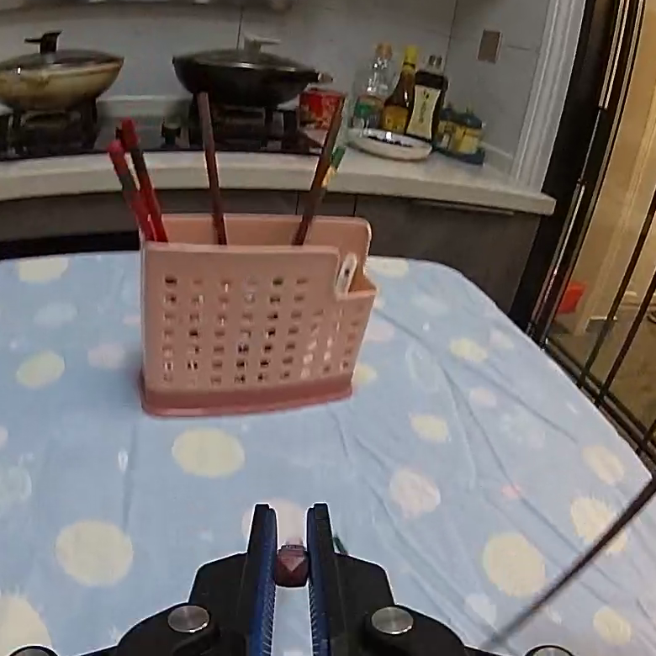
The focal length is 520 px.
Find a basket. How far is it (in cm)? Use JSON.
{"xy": [249, 325], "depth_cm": 38.0}
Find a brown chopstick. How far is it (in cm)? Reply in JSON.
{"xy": [216, 211], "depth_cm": 37.8}
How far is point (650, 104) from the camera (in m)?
0.88
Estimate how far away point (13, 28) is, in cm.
96.0
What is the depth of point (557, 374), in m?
0.56
